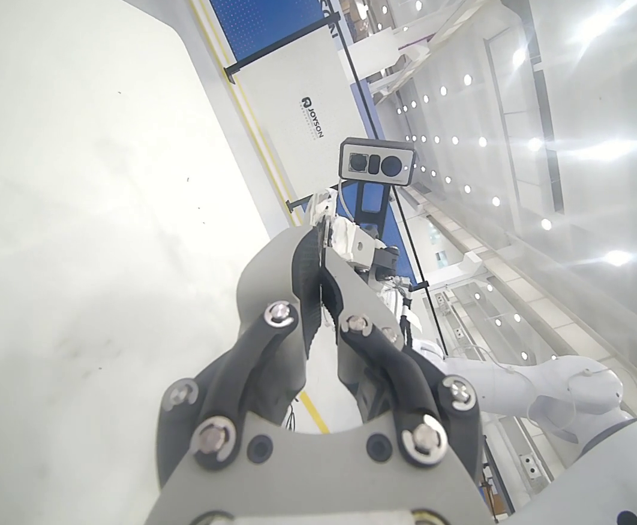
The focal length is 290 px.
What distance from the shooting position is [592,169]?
3221 millimetres

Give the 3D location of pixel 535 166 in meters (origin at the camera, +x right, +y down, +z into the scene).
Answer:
(3.365, -1.480, 4.184)

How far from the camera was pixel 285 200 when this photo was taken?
3.330 meters

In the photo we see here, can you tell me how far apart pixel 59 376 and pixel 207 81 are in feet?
8.403

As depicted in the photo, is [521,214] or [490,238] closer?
[521,214]

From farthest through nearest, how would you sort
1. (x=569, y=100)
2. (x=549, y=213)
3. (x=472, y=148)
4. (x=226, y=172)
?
(x=472, y=148)
(x=549, y=213)
(x=569, y=100)
(x=226, y=172)

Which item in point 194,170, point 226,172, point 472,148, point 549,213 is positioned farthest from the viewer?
point 472,148

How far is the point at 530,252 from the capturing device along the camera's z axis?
16.483ft

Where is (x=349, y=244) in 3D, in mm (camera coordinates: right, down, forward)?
(17, -10, 161)

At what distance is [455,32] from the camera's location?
4.622 metres

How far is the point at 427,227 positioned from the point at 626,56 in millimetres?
5155

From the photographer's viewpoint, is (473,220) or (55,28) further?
(473,220)

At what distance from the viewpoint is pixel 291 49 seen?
8.018 ft

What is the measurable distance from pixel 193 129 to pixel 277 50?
258.2cm

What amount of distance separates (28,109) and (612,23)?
421.3 centimetres

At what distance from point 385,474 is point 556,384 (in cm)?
59.2

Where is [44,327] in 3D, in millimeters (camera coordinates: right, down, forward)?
(-195, 46, 200)

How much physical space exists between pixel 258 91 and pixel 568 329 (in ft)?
19.027

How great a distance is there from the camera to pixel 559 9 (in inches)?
106.17

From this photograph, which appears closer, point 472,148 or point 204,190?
point 204,190

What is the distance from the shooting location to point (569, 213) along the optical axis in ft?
12.715

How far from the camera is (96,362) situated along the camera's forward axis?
229mm

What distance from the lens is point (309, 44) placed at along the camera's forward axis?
7.918 feet
